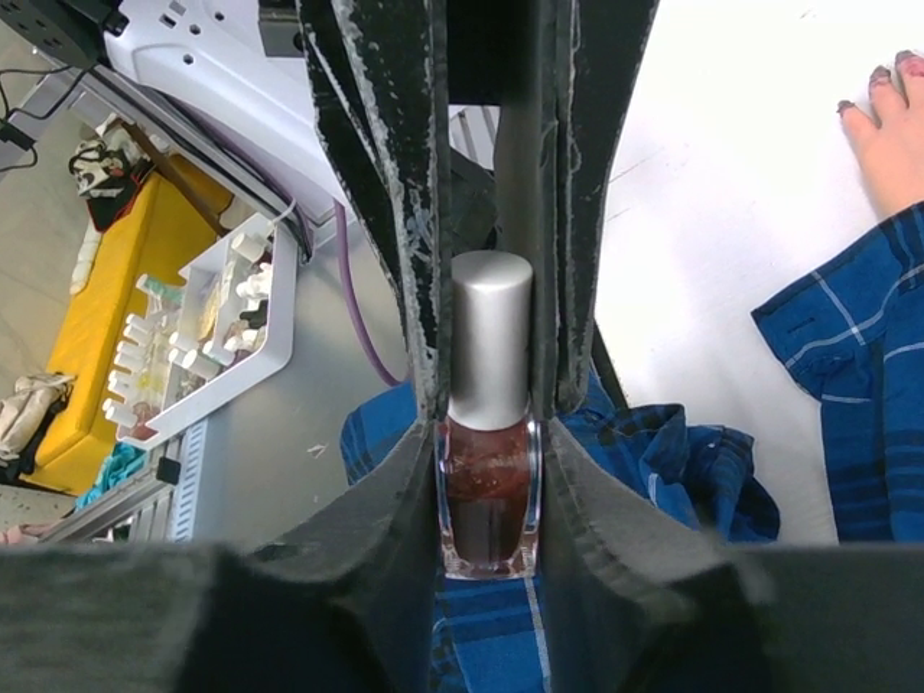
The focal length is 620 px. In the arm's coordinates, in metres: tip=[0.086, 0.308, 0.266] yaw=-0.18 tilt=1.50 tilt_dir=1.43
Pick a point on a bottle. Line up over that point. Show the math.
Bottle: pixel (485, 432)
Going straight down, the gripper lands at: (761, 614)
Error right in the image ≈ 0.014 m (measured in the arm's xy plane; from this camera angle, the point appears left of the landing spot)
Error up in the image ≈ -0.017 m (measured in the arm's xy plane; from this camera angle, the point appears above the landing spot)
Image right, in the arm's axes = (cos(yaw), sin(yaw)) = (cos(-0.18), sin(-0.18)) = (0.984, -0.179)
Image up, in the arm's axes = (-sin(yaw), cos(yaw)) = (0.179, 0.984)
Move = error right · image right + error up · image up = 0.014 · (0.984, -0.179) + (-0.017) · (0.179, 0.984) = (0.011, -0.019) m
New position = tip + move = (0.086, 0.308) + (0.011, -0.019) = (0.097, 0.289) m
Distance to move = √(0.011² + (-0.019)²) = 0.022 m
Lined up before moving (within 0.02 m)? 0.022 ≥ 0.02, so no
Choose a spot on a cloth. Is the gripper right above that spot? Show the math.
Cloth: pixel (916, 332)
Going straight down, the gripper lands at: (761, 614)
Error right in the image ≈ 0.111 m
Error up in the image ≈ 0.108 m
Image right, in the arm's axes = (cos(yaw), sin(yaw)) = (cos(-0.18), sin(-0.18)) = (0.984, -0.179)
Image up, in the arm's axes = (-sin(yaw), cos(yaw)) = (0.179, 0.984)
Move = error right · image right + error up · image up = 0.111 · (0.984, -0.179) + 0.108 · (0.179, 0.984) = (0.129, 0.086) m
New position = tip + move = (0.086, 0.308) + (0.129, 0.086) = (0.215, 0.394) m
Distance to move = √(0.129² + 0.086²) = 0.155 m
Lined up (within 0.02 m)? 0.155 ≥ 0.02, so no
